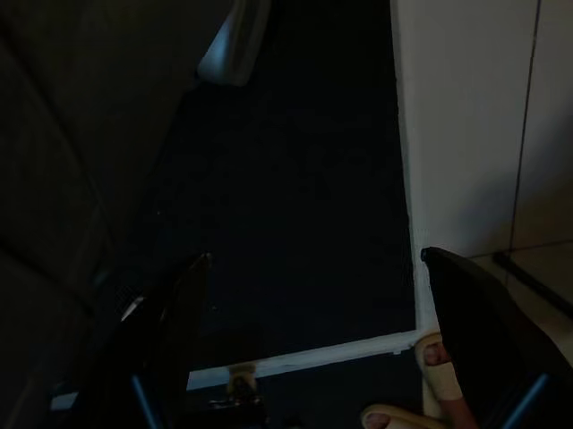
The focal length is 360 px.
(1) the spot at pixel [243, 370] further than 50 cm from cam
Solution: yes
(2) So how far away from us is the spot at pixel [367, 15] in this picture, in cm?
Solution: 51.3 cm or so.
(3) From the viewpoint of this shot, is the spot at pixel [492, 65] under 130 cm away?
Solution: yes
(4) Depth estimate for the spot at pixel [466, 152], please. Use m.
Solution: Looks like 0.610 m.
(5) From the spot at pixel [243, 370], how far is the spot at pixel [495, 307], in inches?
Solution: Approximately 34.3 in.
